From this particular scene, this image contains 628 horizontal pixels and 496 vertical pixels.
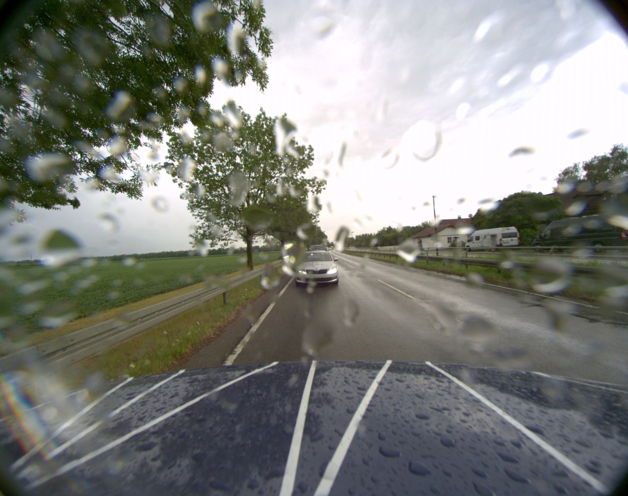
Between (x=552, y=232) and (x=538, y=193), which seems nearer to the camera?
(x=552, y=232)

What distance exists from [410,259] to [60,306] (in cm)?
2197

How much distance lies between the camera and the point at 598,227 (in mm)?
16847

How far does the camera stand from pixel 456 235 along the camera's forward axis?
42.0 meters

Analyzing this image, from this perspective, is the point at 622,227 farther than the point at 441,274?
Yes

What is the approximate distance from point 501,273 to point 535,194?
25558mm

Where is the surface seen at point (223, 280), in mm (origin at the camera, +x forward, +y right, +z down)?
(19436, -8095, 2658)

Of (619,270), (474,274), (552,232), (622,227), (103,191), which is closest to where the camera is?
(103,191)

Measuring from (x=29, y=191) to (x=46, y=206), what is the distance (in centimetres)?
40

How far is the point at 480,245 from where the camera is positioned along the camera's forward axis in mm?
26376

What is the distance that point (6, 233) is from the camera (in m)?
4.94

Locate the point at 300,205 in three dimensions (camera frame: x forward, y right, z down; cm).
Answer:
(2042, -135, -414)

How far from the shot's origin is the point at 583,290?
6380 mm

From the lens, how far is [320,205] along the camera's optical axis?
20186 mm

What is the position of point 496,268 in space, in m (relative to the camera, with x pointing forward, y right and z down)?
(8.89, 7.30, 0.75)

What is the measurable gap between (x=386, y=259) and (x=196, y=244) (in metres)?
17.6

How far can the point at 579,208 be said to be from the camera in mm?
27793

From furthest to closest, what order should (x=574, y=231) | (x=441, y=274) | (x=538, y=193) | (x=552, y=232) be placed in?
(x=538, y=193), (x=552, y=232), (x=574, y=231), (x=441, y=274)

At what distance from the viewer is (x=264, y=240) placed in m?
43.1

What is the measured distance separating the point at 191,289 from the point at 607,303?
20.0 metres

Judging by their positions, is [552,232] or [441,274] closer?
[441,274]

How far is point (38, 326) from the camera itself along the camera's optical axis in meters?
9.19

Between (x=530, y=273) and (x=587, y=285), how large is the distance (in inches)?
56.1
